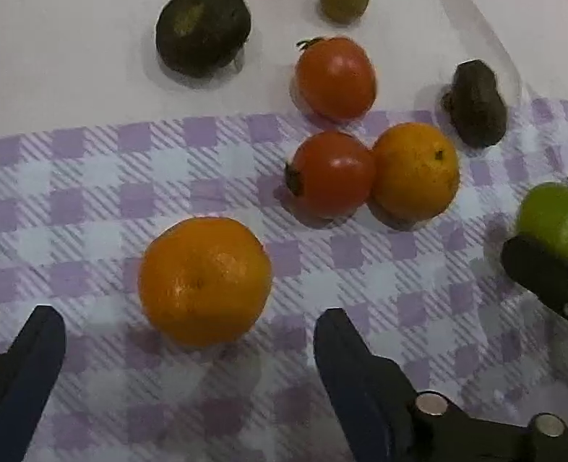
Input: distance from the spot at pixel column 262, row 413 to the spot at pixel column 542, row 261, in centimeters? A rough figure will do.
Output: 11 centimeters
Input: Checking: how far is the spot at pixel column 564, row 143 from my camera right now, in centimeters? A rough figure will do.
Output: 20 centimeters
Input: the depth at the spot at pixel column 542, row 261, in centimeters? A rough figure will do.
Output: 15 centimeters
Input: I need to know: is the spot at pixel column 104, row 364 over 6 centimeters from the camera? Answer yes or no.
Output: yes
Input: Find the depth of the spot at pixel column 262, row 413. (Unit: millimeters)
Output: 145 millimeters
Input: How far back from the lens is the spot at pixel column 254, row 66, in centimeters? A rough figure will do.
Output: 18 centimeters
